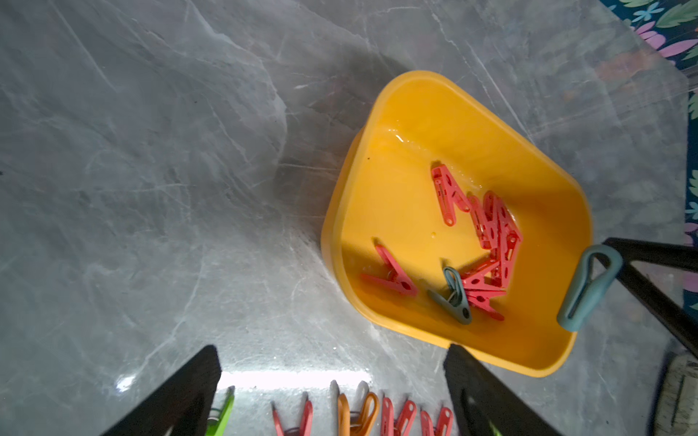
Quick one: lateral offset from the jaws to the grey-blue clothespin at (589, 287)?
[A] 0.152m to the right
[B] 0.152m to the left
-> A
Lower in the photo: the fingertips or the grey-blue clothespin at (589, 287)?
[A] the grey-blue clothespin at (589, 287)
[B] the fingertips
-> B
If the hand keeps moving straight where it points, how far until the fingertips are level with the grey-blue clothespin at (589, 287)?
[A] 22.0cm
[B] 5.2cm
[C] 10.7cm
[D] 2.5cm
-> B
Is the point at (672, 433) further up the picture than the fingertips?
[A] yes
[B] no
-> B
